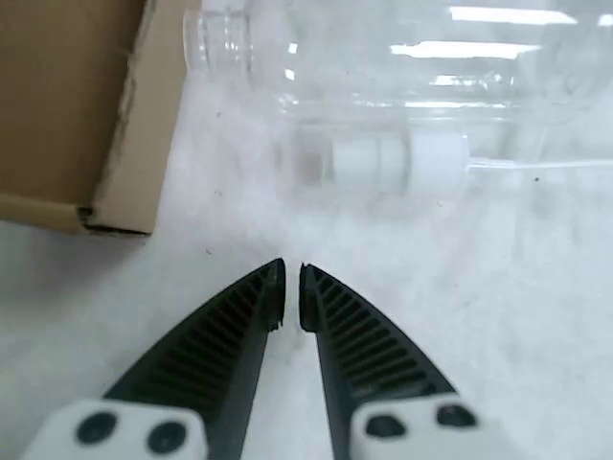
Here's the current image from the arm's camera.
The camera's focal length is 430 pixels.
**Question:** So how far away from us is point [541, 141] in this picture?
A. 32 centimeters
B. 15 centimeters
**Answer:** B. 15 centimeters

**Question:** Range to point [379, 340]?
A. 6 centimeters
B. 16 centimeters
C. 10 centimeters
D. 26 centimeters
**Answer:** C. 10 centimeters

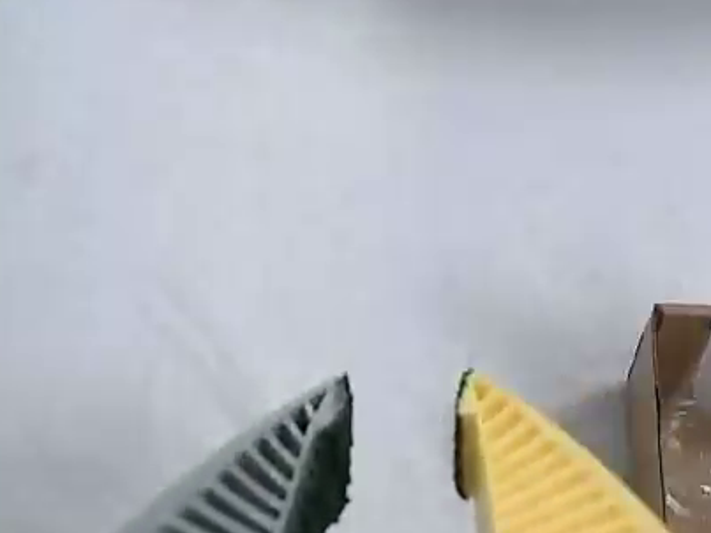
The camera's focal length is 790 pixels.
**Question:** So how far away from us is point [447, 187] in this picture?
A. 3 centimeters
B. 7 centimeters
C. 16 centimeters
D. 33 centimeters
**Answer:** D. 33 centimeters

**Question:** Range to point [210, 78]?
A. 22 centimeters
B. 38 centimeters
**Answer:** B. 38 centimeters

